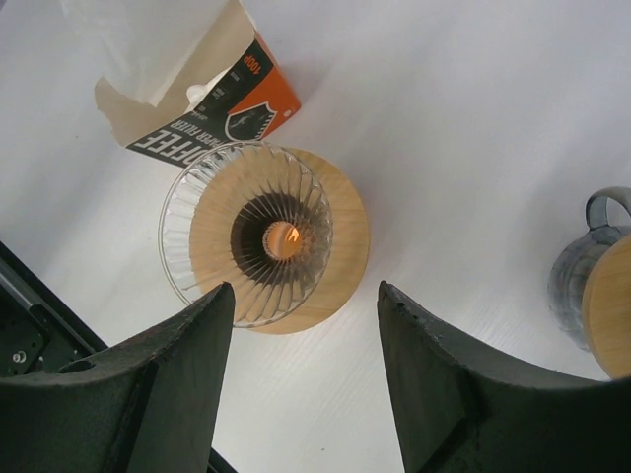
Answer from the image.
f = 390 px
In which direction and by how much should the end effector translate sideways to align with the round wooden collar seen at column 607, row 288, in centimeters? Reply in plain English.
Taken left-right from the claw, the round wooden collar seen at column 607, row 288 is located 18.2 cm right.

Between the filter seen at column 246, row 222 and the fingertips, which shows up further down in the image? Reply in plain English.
In the image, the fingertips appear further down.

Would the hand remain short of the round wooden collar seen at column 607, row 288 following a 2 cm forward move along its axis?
yes

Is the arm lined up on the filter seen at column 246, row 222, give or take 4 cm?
no

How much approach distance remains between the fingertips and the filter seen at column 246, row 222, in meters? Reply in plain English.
The approach depth from the fingertips to the filter seen at column 246, row 222 is about 0.093 m.

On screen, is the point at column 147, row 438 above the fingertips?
No.

